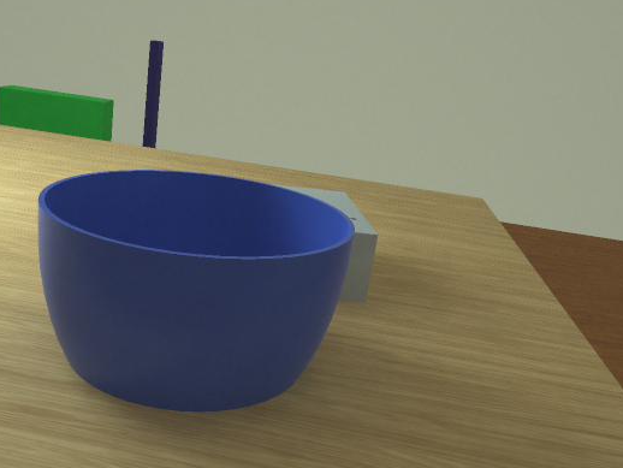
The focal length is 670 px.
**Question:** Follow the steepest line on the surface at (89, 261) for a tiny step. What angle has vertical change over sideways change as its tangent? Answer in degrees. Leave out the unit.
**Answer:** 88

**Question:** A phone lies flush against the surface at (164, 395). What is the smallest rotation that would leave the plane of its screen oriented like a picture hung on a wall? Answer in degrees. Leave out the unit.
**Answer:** 22

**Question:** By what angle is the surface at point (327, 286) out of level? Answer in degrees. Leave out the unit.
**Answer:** 87

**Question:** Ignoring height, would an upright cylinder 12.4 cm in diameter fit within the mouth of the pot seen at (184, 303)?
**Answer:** Yes

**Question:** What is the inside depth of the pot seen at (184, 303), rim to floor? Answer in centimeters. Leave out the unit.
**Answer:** 12.2

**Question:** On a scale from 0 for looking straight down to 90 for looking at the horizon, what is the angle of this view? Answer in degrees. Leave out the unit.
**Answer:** 74

